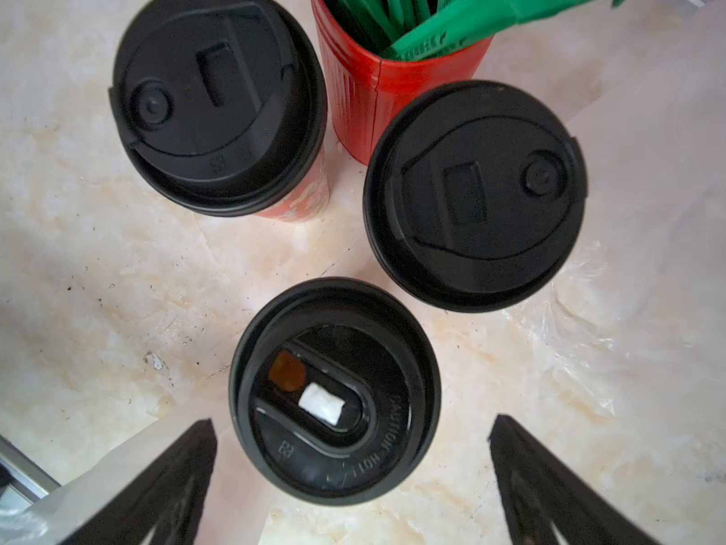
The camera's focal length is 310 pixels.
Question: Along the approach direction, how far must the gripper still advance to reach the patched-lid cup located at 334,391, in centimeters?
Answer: Approx. 2.3cm.

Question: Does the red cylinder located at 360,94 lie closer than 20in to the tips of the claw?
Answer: Yes.

